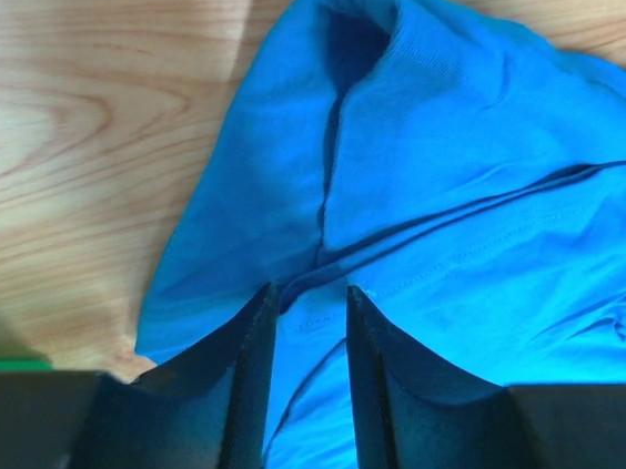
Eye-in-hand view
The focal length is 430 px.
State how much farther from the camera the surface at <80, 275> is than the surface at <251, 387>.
0.046 m.

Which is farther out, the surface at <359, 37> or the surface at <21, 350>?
The surface at <21, 350>.

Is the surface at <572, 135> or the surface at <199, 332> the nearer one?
The surface at <572, 135>.

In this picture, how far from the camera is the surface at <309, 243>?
0.146 m.

